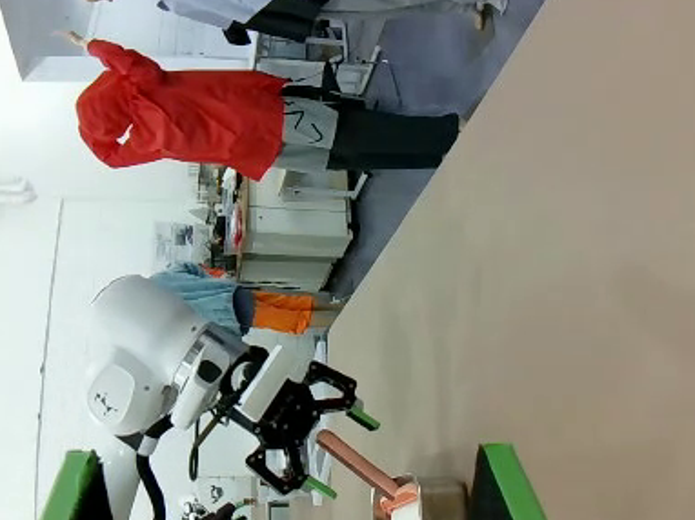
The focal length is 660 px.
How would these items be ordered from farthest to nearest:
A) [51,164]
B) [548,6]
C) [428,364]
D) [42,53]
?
[51,164] → [42,53] → [428,364] → [548,6]

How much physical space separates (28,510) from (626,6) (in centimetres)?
472.9

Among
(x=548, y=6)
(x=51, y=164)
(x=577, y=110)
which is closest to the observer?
(x=577, y=110)

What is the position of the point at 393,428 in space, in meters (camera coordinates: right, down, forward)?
(0.066, 0.234, 0.899)

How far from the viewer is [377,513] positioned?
0.770 metres

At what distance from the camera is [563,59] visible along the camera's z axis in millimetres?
505

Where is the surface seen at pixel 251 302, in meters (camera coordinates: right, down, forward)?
(-0.635, 0.284, 4.363)

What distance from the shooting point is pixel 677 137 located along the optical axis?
1.219 feet

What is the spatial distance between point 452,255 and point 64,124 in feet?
13.502

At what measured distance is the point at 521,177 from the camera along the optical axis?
1.899 feet

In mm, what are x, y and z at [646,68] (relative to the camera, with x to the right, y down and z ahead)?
(200, -129, 399)

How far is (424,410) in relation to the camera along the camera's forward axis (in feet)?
2.589

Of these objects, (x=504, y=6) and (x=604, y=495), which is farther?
(x=504, y=6)

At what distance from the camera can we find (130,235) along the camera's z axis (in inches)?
203.39

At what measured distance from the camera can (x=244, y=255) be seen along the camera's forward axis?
519.4 cm

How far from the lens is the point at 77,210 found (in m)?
5.042

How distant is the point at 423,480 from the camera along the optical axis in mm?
643

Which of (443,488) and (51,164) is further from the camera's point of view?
(51,164)

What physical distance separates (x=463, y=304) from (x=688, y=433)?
0.361m

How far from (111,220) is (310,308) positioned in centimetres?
183.0

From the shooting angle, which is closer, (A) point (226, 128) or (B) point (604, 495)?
(B) point (604, 495)

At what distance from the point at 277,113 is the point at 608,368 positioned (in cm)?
221.3

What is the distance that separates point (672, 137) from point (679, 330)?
0.119 m
